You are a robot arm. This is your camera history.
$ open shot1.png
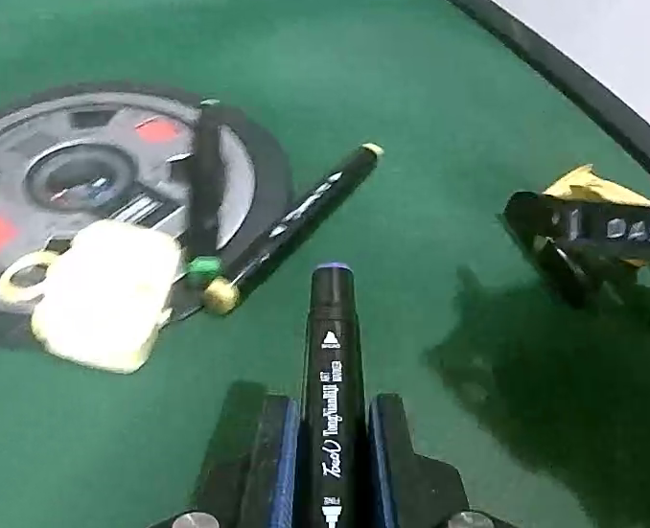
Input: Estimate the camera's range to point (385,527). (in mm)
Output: 83
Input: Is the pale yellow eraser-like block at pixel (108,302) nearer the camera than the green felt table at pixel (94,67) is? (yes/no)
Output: yes
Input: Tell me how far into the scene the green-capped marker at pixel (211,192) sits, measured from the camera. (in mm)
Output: 315
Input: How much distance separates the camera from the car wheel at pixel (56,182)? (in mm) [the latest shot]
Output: 310
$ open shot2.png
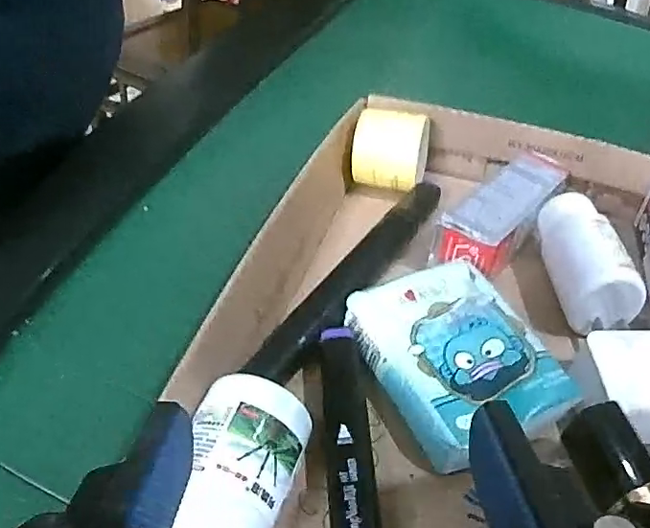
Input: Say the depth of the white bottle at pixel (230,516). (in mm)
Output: 135
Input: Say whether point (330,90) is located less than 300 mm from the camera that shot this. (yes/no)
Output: no
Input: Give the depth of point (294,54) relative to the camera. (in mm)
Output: 426
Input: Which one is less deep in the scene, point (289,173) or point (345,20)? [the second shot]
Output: point (289,173)
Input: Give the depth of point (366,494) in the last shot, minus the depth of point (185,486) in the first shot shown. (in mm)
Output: -50
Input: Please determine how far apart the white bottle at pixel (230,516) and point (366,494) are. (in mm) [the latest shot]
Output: 38
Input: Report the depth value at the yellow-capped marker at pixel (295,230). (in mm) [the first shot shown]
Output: 296
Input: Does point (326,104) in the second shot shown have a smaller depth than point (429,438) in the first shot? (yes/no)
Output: no
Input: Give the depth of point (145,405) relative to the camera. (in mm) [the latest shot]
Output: 191
